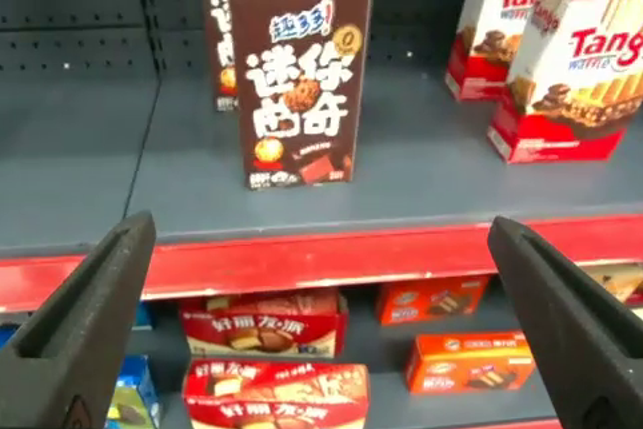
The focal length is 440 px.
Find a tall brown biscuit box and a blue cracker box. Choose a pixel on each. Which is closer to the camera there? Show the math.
Tall brown biscuit box: at (300, 38), depth ≈ 28.4 cm
Blue cracker box: at (134, 406), depth ≈ 58.0 cm
Depths: 28.4 < 58.0
Closer to the camera: tall brown biscuit box
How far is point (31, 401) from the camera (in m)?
0.066
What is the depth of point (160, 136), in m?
0.424
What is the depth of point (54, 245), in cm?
31.3
